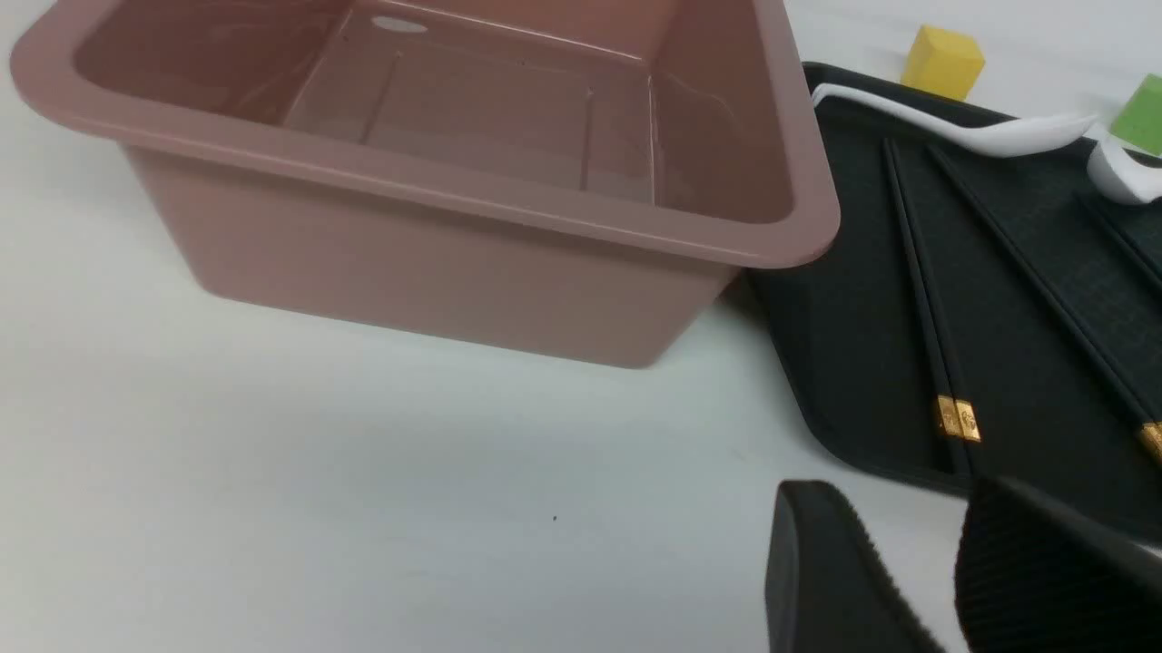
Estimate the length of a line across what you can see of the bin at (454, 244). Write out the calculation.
True span ≈ 19.7 cm
Edge pixels: (141, 184), (832, 184)
Apparent span = 832 - 141 = 691 px
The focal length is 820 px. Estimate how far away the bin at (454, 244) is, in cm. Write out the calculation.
Depth = focal length × true span / apparent span = 820 × 19.7 / 691 = 23.4 cm
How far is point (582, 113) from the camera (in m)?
0.415
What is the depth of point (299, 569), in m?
0.220
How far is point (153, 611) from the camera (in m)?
0.204
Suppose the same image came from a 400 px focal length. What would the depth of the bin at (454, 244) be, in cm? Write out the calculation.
Depth = focal length × true span / apparent span = 400 × 19.7 / 691 = 11.4 cm
